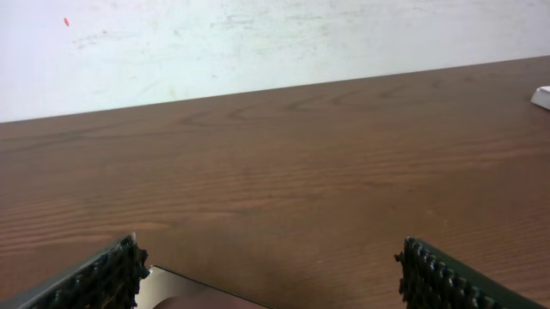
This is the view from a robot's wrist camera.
How far does the arm still need to advance before the fingertips are even with the phone (cm)?
Answer: About 9.3 cm.
In the wrist camera image, what side-to-side and up-down translation aligns the tool tip with the phone (cm)?
Answer: It needs 9.2 cm to the left and 14.0 cm down.
